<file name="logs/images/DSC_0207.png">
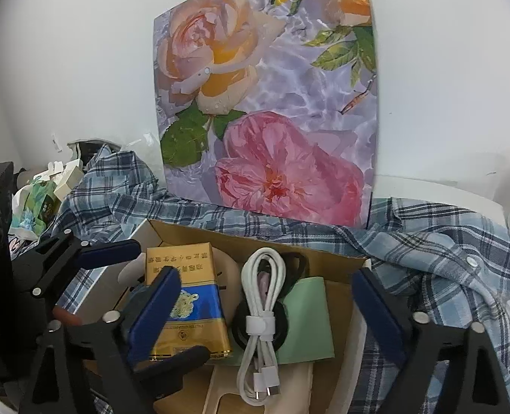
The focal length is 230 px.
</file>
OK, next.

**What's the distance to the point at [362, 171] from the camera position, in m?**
0.201 metres

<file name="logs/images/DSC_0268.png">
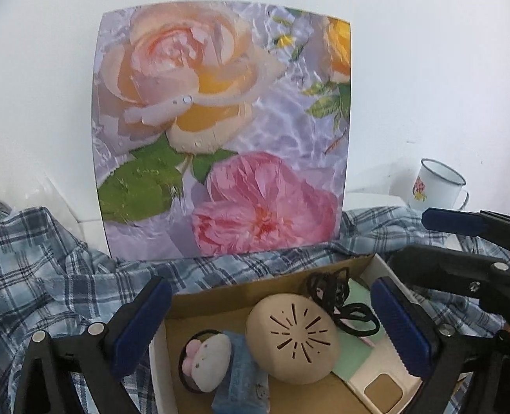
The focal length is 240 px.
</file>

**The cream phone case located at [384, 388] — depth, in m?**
0.149 metres

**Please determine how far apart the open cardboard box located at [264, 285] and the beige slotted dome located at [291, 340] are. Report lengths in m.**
0.063 metres

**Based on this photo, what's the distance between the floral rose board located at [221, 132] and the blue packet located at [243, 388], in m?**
0.230 metres

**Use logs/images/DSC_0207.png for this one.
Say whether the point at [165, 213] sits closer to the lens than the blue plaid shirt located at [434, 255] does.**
Nope

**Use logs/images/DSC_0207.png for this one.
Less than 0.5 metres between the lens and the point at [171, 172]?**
Yep

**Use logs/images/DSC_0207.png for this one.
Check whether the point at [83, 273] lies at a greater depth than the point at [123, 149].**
Nope

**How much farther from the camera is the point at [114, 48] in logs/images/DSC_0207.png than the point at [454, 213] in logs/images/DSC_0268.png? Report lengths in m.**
0.183 metres

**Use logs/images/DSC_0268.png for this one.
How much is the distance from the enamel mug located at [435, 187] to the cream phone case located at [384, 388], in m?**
0.354 metres

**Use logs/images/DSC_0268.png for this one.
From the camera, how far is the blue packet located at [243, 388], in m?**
0.133 metres

